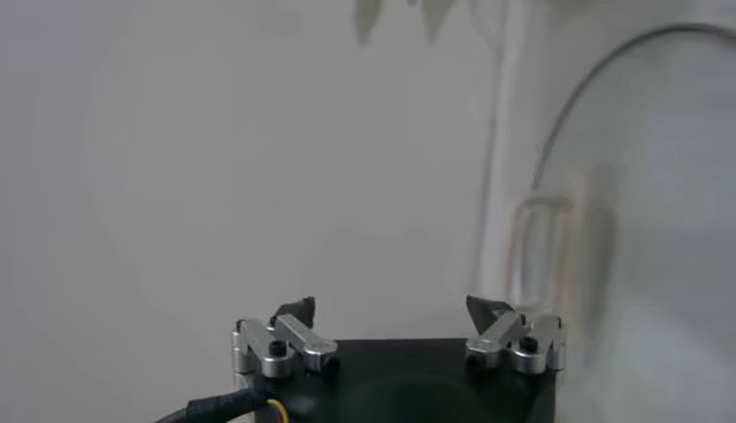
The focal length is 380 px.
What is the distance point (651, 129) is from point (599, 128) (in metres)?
0.057

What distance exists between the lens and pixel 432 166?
610mm

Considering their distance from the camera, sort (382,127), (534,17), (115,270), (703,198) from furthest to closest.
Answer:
(115,270)
(382,127)
(534,17)
(703,198)

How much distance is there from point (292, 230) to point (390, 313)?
21.4 centimetres

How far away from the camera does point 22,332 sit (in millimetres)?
681

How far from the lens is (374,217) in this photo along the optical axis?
62.2 centimetres

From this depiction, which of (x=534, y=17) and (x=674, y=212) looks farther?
(x=534, y=17)

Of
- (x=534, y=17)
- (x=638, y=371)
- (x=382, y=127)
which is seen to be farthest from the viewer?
(x=382, y=127)

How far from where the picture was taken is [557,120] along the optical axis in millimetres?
362

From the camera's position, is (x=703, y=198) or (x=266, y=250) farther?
(x=266, y=250)

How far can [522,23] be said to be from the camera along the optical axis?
489 millimetres

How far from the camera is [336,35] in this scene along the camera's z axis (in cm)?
59.8

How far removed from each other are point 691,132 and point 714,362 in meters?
0.115

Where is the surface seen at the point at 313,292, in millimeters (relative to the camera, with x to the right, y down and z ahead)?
(-98, 131, 638)

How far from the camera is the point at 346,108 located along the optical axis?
1.994 feet

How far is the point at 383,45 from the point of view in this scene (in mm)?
596

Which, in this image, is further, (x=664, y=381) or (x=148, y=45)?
(x=148, y=45)

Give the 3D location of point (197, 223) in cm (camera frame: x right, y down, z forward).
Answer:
(-29.6, 1.4, 63.9)

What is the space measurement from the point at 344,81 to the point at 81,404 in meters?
0.745

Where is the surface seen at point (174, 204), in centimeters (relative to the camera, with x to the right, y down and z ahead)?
(-33.6, -1.9, 63.9)

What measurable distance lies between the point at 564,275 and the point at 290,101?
476mm

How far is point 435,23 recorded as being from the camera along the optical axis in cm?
58.8

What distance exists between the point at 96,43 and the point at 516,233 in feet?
2.436
